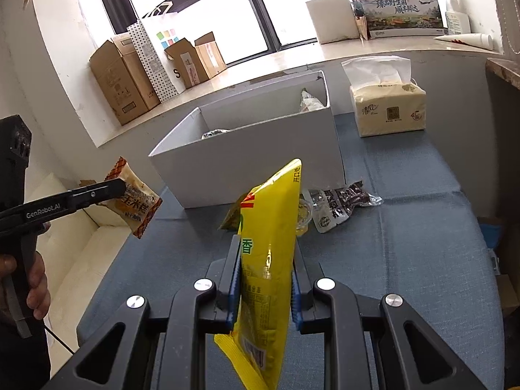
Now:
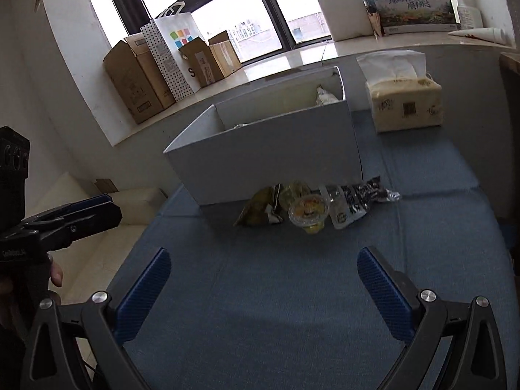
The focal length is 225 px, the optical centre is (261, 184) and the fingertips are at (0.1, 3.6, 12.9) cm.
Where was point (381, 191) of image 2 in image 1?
[364, 195]
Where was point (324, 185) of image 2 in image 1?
[308, 190]
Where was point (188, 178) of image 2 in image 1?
[173, 182]
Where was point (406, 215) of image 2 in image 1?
[388, 219]
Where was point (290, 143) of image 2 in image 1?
[275, 149]
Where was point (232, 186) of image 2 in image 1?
[217, 190]
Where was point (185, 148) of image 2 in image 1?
[170, 152]
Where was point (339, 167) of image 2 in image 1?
[322, 172]
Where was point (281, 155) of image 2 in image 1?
[265, 160]
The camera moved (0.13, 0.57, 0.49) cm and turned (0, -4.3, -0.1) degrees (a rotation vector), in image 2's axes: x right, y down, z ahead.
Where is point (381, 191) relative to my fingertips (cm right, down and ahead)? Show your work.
Same point in image 1: (364, 195)
Lens distortion: too large to triangulate
Depth by eye ~ 24.4 cm
Right of the camera ~ 14.5 cm
Down from the camera ~ 0.8 cm
From the fingertips = (right, down, depth) - fingertips = (14.5, 0.8, 24.4) - (0.1, 3.6, 12.9) = (14.4, -2.8, 11.5) cm
Between the fingers? no
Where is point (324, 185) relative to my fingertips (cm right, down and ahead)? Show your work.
Same point in image 1: (308, 190)
Lens distortion: small
With the camera's turn undone = (308, 190) rotated by (0, 4.3, 0.1) degrees = (326, 190)
Disparity in y = 190 - 185 = 5 px, too small to triangulate
Depth by eye ~ 29.5 cm
Right of the camera ~ 8.5 cm
Down from the camera ~ 0.2 cm
From the fingertips = (right, down, depth) - fingertips = (8.5, 0.2, 29.5) - (0.1, 3.6, 12.9) = (8.4, -3.4, 16.6) cm
Between the fingers? no
